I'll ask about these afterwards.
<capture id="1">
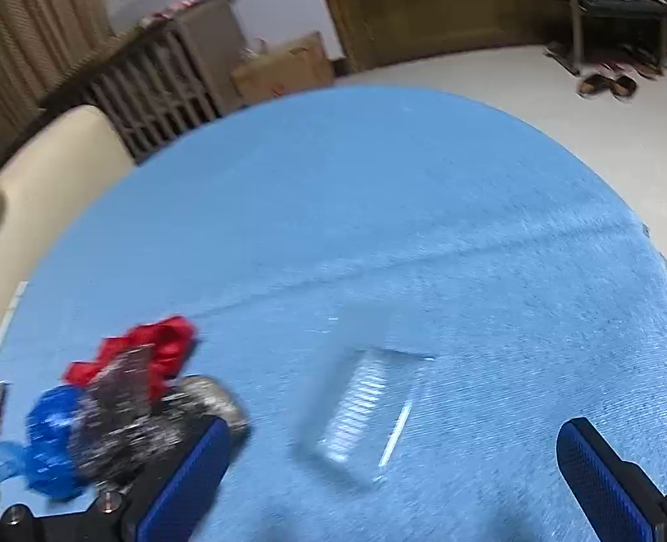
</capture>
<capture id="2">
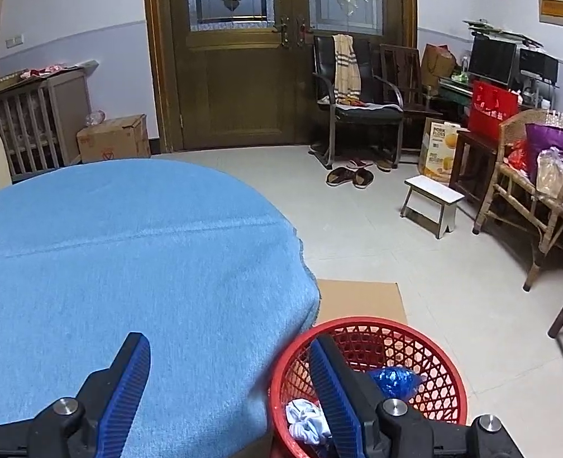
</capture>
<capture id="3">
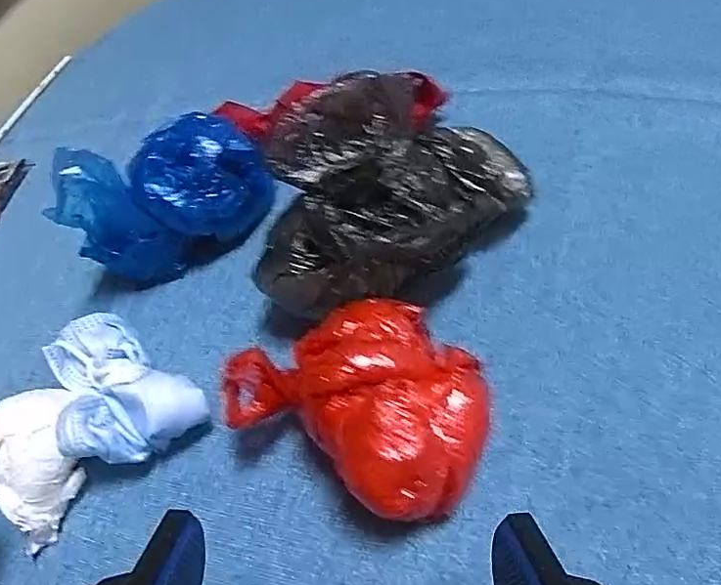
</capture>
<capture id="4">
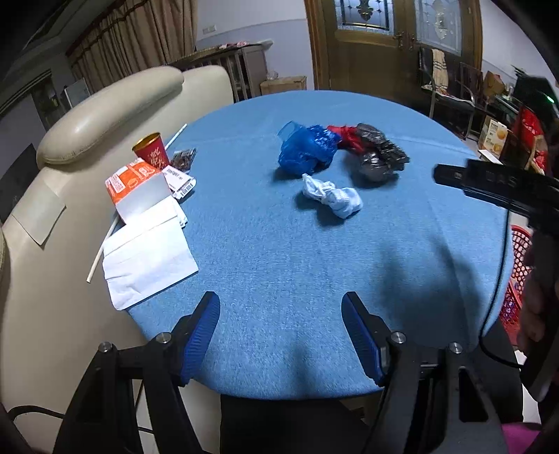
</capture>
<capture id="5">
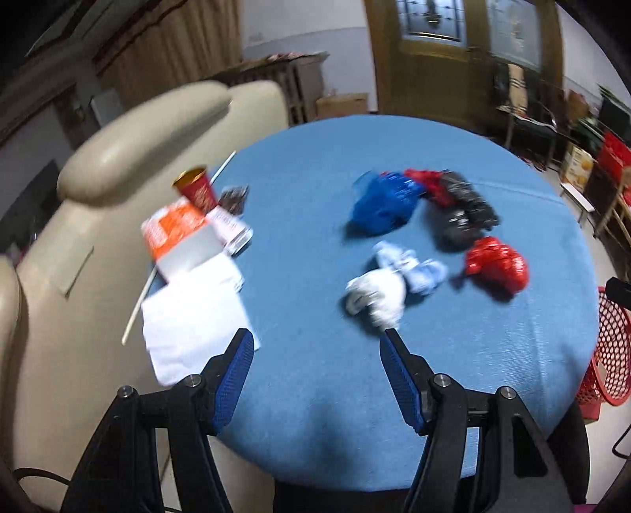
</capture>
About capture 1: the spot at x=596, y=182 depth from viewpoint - 251 mm
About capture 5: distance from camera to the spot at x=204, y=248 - 276 mm
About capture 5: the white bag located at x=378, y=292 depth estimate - 202 mm
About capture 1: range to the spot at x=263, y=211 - 366 mm
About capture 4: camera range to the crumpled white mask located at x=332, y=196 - 227 mm
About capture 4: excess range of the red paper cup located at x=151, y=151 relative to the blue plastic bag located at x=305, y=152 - 58 mm
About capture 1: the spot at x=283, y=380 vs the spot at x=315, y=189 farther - The spot at x=315, y=189
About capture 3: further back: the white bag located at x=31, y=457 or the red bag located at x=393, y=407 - The white bag
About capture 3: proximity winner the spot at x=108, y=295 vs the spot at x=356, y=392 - The spot at x=356, y=392
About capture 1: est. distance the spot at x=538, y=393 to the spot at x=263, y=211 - 283 mm
